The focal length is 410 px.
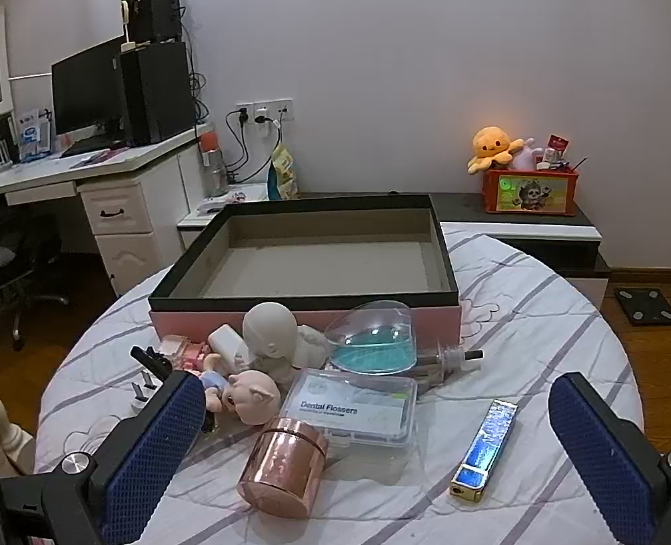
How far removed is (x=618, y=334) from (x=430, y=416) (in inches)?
54.30

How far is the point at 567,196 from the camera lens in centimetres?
123.5

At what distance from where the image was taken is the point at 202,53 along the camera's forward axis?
1.46m

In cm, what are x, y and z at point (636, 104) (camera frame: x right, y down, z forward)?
(114.8, -65.1, 117.7)

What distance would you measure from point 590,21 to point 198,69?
1.55 m

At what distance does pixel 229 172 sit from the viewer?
1.68 m

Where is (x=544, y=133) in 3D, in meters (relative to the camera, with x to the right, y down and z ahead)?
(0.778, -0.524, 1.343)

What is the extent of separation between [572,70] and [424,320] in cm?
140.9

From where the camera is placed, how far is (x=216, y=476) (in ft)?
0.82

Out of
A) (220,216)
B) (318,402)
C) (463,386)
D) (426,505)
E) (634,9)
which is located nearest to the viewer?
(426,505)

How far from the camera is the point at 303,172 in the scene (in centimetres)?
163.0

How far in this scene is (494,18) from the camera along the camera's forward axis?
46.41 inches

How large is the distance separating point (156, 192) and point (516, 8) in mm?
1421

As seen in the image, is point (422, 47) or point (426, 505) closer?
point (426, 505)

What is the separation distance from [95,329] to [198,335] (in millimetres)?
159

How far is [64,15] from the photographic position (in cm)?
145.0

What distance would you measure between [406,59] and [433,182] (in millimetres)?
489

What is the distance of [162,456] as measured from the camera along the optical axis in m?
0.09

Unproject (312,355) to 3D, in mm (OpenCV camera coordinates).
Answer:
(-18, 64, 313)

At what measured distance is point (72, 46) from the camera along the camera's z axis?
152.9 centimetres

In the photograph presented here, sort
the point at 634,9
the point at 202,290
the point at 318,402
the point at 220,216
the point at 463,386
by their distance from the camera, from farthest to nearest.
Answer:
the point at 634,9
the point at 220,216
the point at 202,290
the point at 463,386
the point at 318,402

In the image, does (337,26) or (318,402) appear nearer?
(318,402)

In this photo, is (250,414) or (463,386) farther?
(463,386)
